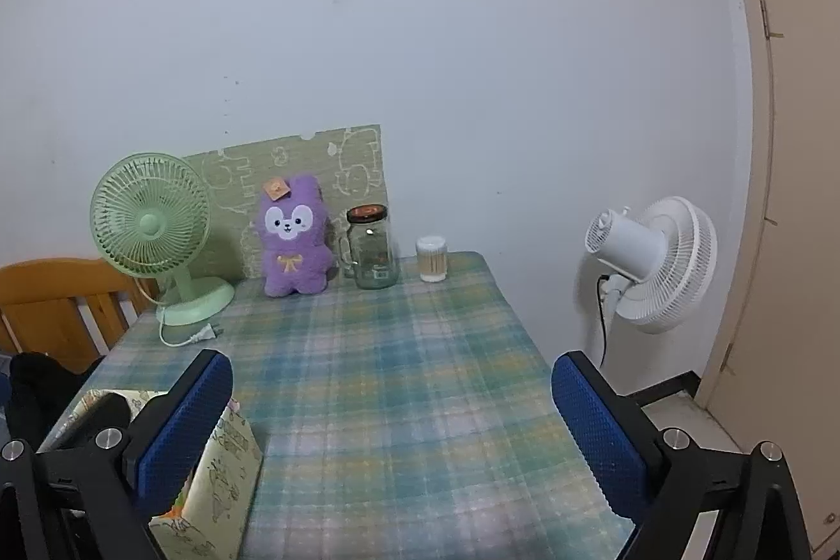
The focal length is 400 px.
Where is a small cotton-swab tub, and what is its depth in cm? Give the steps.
Location: (433, 260)
Endpoints: (431, 235), (431, 282)
Size in pixels = 282 - 235 = 47 px
True size ≈ 8.4 cm
Distance = focal length × true size / size in pixels = 400 × 8.4 / 47 = 71.5 cm
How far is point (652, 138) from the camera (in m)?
0.760
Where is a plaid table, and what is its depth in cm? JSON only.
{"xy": [395, 378], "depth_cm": 48.0}
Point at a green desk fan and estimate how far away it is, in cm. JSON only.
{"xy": [155, 228], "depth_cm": 54.5}
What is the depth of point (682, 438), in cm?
6.0
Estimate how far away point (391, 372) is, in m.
0.491
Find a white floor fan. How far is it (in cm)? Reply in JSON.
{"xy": [656, 263], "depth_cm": 63.9}
